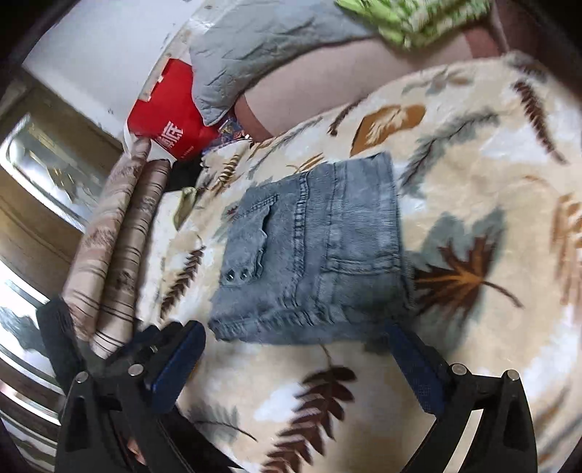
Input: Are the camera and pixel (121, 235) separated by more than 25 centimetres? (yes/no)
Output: yes
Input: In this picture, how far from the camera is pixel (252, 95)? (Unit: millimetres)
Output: The depth is 501 millimetres.
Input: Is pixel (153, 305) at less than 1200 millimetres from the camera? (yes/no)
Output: yes
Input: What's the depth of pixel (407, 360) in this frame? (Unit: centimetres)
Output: Pixel (407, 360) sits about 8.5 centimetres away.
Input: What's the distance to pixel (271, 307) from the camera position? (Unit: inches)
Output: Pixel (271, 307) sits about 7.4 inches away.
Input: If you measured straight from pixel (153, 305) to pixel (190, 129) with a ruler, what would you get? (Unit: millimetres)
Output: Best guess: 552 millimetres.
